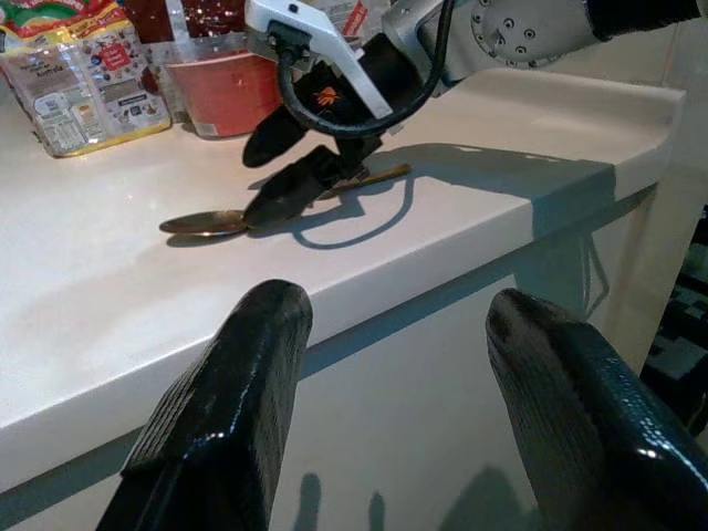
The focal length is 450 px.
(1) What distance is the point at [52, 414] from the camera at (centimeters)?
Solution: Around 19.8 centimeters
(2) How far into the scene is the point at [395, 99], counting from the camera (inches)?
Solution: Around 10.9 inches
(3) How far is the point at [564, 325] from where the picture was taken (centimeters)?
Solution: Around 7.7 centimeters
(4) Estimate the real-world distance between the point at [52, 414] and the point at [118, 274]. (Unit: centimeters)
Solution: Around 10.6 centimeters
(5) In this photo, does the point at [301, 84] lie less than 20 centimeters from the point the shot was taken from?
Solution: No
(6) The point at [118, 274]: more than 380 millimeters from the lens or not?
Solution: No
